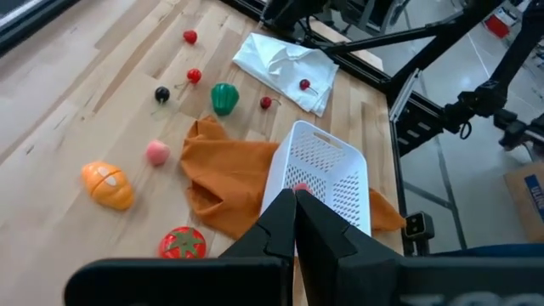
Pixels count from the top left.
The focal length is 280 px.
What's the camera depth reading for the point at (427, 229)? 51.2 centimeters
I'd like to know the distance between the point at (427, 229) and the point at (231, 178). 38.0 centimeters
Who is nearer to the camera, the point at (63, 245) or the point at (282, 150)? the point at (63, 245)
Give the depth of the point at (149, 36) relative to the camera. 51.6 centimeters
From where the camera sits, does the point at (231, 178) lie nearer than the point at (461, 144)? yep
So how far away from us is the point at (93, 158) in this picture? 36.5 centimeters
How far do you reckon the point at (282, 150) is from the point at (93, 158)? 26.4 centimeters
